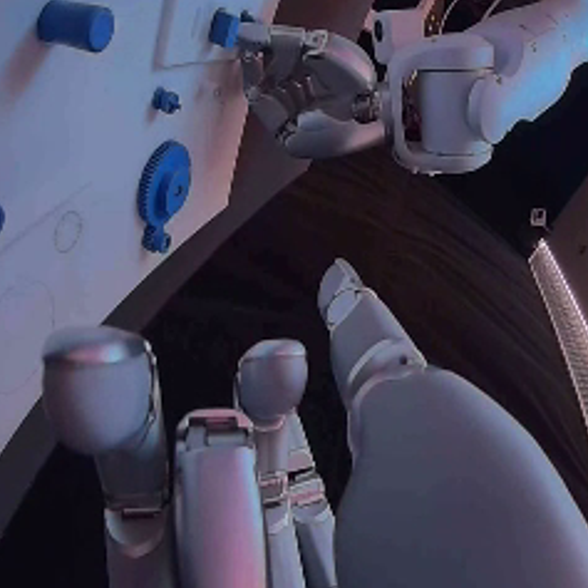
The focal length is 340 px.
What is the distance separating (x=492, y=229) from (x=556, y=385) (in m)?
1.31

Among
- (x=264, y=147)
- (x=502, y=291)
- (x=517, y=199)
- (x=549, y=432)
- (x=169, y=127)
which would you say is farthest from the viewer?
(x=517, y=199)

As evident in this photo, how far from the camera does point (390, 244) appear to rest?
147.2 centimetres

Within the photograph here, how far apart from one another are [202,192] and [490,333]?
4.787 feet

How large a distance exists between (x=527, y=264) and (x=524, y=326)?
1031mm

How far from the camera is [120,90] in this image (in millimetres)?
197

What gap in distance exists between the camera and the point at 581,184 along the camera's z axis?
2.10 meters

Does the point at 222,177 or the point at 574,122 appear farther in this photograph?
the point at 574,122

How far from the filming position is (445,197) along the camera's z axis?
91.74 inches

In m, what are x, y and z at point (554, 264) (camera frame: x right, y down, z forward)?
(1.988, -0.312, 2.135)

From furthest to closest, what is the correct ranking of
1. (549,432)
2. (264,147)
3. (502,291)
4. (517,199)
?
(517,199) → (502,291) → (549,432) → (264,147)

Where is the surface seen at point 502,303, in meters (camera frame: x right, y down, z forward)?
(1.162, -0.008, 1.667)

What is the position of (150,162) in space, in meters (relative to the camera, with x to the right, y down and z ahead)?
(-0.116, -0.088, 0.262)

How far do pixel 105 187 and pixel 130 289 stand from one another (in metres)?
0.10

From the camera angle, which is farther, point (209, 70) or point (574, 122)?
point (574, 122)

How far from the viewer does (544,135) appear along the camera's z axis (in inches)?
82.71

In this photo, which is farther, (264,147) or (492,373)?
(492,373)

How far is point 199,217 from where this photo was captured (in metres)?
0.39

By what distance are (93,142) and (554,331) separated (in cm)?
252.7

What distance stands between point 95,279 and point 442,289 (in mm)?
1447

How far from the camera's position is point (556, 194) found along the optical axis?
88.80 inches

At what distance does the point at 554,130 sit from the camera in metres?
2.05

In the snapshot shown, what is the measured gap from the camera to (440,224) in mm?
1917
